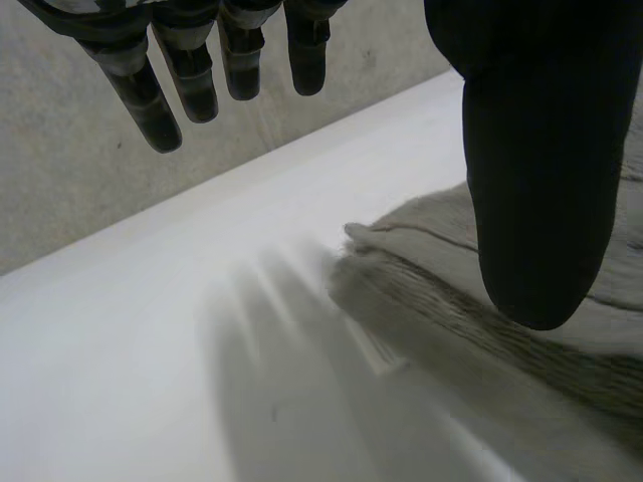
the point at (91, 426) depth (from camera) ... 0.243 m.
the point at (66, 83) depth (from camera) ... 0.524 m.
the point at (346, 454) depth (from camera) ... 0.182 m.
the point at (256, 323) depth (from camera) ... 0.273 m.
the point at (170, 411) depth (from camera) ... 0.234 m.
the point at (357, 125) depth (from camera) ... 0.588 m.
